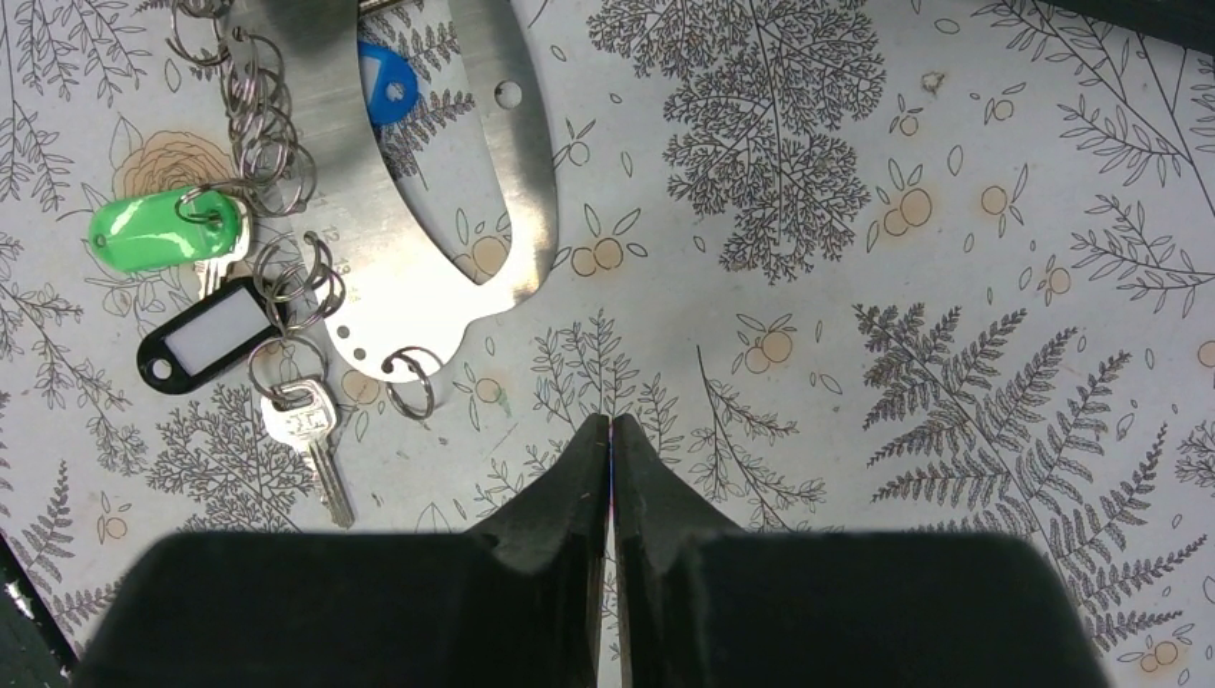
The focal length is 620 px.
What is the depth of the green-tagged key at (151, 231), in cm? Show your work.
Real size: about 4.8 cm
Edge pixels: (91, 243), (240, 215)
Size in pixels = sqrt((240 - 91)^2 + (243 - 215)^2) = 152 px
Depth = focal length * real size / size in pixels = 620 * 4.8 / 152 = 19.6 cm
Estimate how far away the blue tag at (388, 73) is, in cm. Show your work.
Real size: about 2.2 cm
Edge pixels: (385, 47), (395, 122)
Size in pixels = sqrt((395 - 385)^2 + (122 - 47)^2) = 76 px
Depth = focal length * real size / size in pixels = 620 * 2.2 / 76 = 17.9 cm
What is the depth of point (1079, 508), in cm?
20.6
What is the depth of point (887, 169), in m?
0.189
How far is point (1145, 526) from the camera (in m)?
0.207
